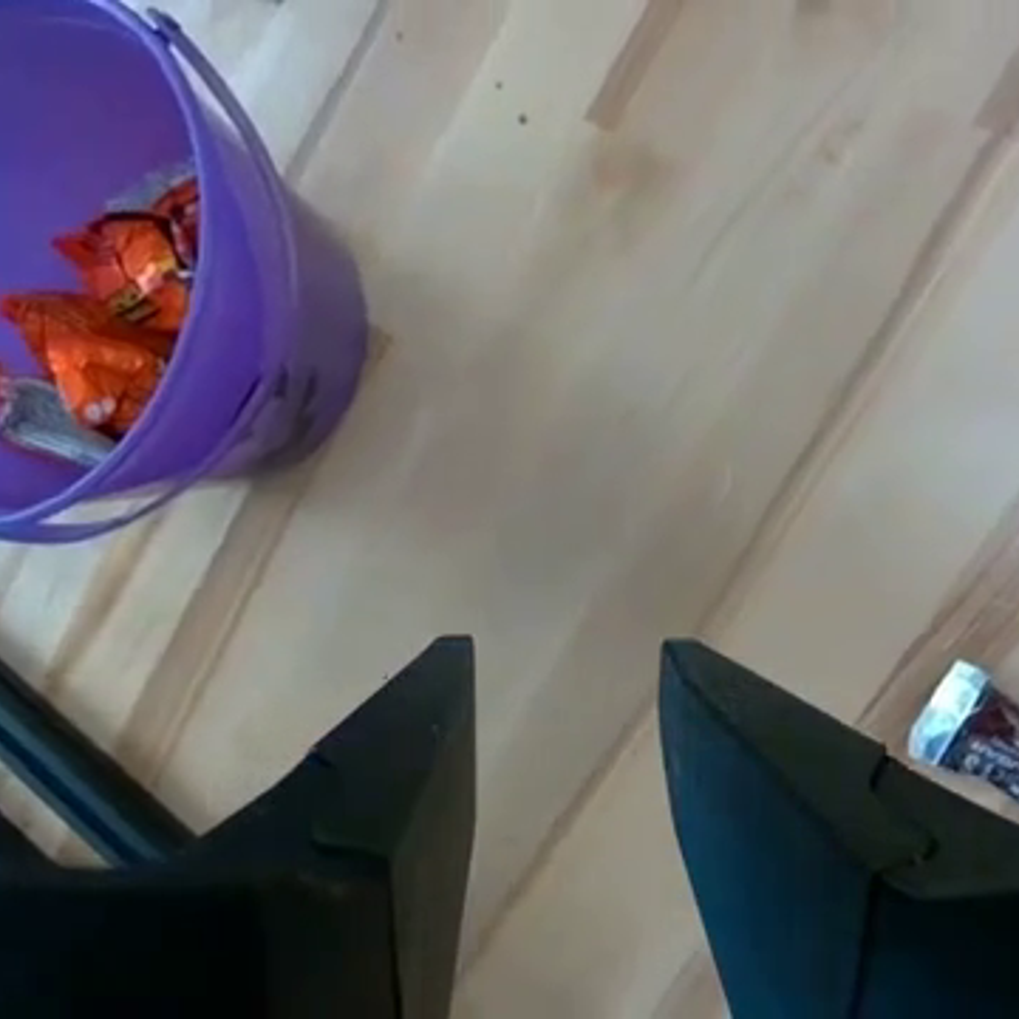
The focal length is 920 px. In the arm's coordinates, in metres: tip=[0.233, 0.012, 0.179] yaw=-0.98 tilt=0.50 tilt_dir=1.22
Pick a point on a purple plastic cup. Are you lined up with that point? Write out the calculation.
Purple plastic cup: pixel (41, 281)
Where the gripper would land: (707, 607)
Gap right in the image ≈ -0.221 m
Gap up in the image ≈ 0.114 m
Image right, in the arm's axes = (cos(yaw), sin(yaw)) = (cos(-0.98), sin(-0.98)) = (0.557, -0.830)
Image up, in the arm's axes = (-sin(yaw), cos(yaw)) = (0.830, 0.557)
Move = gap right * image right + gap up * image up = -0.221 * (0.557, -0.830) + 0.114 * (0.830, 0.557) = (-0.028, 0.247) m
Goal = tip + move = (0.233, 0.012) + (-0.028, 0.247) = (0.205, 0.259) m
Length of the move = sqrt((-0.028)^2 + 0.247^2) = 0.249 m
Lined up (within 0.02 m)? 0.249 >= 0.02, so no
